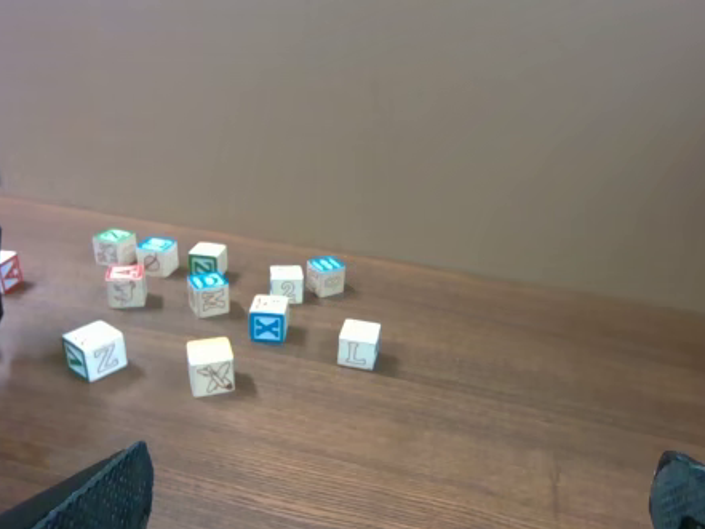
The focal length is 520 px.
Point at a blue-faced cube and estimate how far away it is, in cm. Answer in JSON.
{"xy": [267, 312], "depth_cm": 44.1}
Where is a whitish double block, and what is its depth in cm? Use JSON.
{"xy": [93, 344], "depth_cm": 37.0}
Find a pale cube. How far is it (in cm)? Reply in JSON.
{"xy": [210, 352], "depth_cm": 37.7}
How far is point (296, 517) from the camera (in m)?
0.295
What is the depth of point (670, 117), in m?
0.530
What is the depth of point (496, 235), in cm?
61.2
